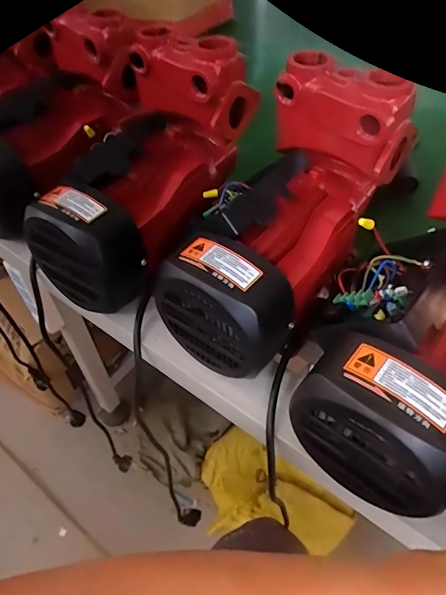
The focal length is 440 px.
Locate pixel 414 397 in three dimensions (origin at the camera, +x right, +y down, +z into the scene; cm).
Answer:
(11.5, 6.0, 26.2)

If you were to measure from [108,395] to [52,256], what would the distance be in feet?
2.535

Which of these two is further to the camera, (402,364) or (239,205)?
(239,205)

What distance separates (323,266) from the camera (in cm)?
39.0

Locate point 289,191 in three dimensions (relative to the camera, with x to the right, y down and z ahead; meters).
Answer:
(0.061, -0.098, 0.403)

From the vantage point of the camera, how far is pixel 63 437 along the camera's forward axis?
3.743 feet

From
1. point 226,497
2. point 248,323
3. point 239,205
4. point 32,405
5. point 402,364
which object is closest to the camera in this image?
point 402,364

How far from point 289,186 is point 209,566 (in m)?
0.308

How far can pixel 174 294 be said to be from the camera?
0.363 m

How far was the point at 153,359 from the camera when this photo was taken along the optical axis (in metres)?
0.459

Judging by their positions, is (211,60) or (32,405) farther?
(32,405)

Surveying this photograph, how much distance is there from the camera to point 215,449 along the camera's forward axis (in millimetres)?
1067

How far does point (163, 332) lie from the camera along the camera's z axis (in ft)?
1.512

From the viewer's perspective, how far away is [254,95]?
1.481 ft

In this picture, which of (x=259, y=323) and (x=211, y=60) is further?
(x=211, y=60)

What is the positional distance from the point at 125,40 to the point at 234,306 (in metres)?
0.354

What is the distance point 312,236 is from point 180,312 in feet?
0.432

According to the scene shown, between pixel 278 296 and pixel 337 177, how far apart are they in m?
0.155

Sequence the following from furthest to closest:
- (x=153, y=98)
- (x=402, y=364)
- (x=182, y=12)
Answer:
(x=182, y=12) > (x=153, y=98) > (x=402, y=364)

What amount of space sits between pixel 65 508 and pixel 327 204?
1176 mm

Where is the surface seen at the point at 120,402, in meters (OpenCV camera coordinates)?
(-0.272, 0.277, 1.154)

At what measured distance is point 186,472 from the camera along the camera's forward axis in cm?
106.0

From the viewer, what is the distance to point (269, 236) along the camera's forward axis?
1.201 feet
